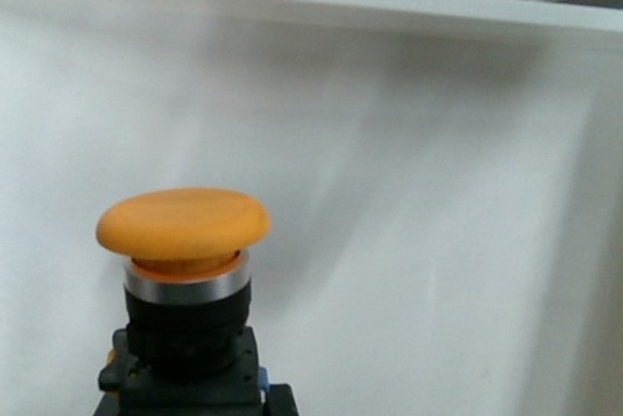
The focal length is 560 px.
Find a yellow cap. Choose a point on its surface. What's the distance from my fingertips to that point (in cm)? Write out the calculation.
Where the fingertips would meet: at (198, 412), depth ~ 16.4 cm
Yellow cap: at (185, 231), depth ~ 12.4 cm
Forward = object depth - fingertip depth = 12.4 - 16.4 = -4.0 cm
Right of the fingertips ~ 0.0 cm
Down from the fingertips ~ -5.5 cm
Total distance = sqrt(forward**2 + right**2 + down**2) = sqrt((-4.0)**2 + 0.0**2 + (-5.5)**2) = 6.8 cm
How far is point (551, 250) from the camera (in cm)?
21.5
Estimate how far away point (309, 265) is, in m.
0.202
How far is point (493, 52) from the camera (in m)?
0.187
